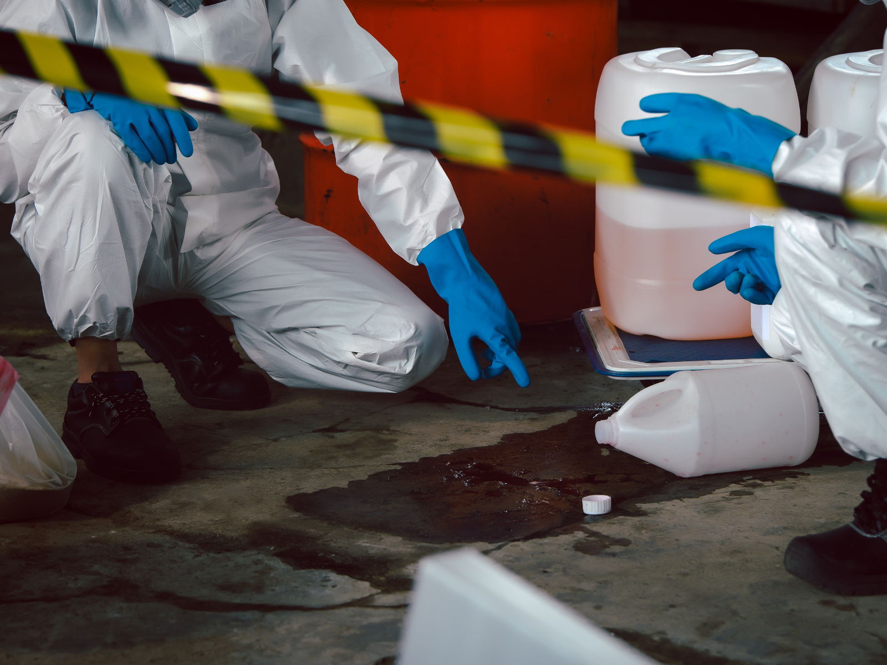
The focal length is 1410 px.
The camera depth at the black work boot near (199, 357) is 7 feet.
The vector from the black work boot near (199, 357) to the plastic tray near (658, 351) has a length of 2 feet.
